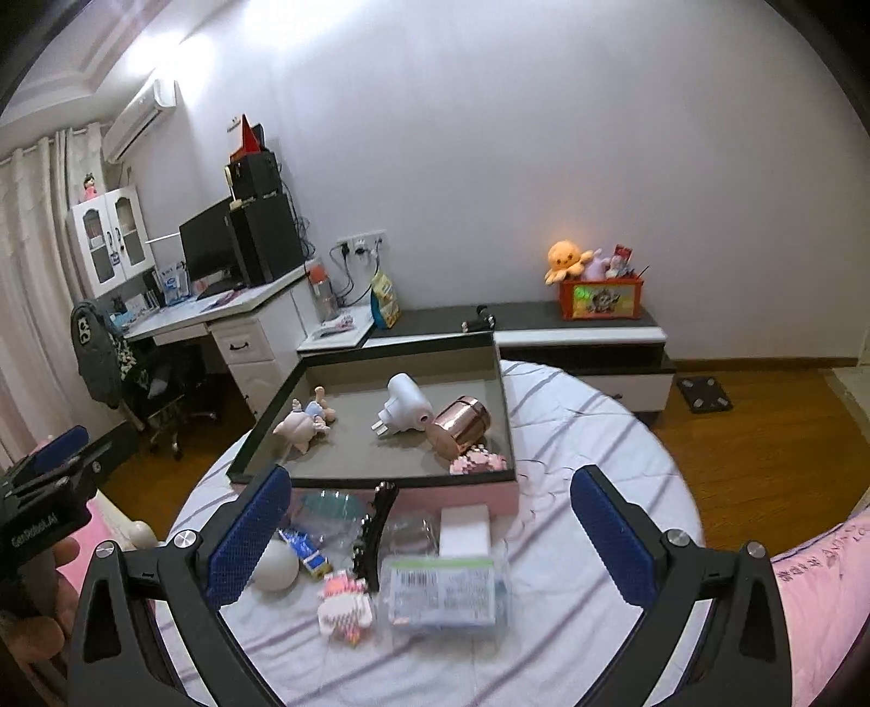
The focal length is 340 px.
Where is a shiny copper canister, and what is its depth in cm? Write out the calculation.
Pixel: (466, 421)
Edges: (434, 447), (484, 406)
Apparent size = √((484 - 434)² + (447 - 406)²) = 65 px
Actual size ≈ 6.4 cm
Distance = focal length · actual size / apparent size = 340 · 6.4 / 65 = 33.5 cm
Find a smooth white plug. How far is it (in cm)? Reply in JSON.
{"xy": [406, 411], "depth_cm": 35.2}
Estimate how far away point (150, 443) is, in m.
1.608
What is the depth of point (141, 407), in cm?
140.4
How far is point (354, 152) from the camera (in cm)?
120.4
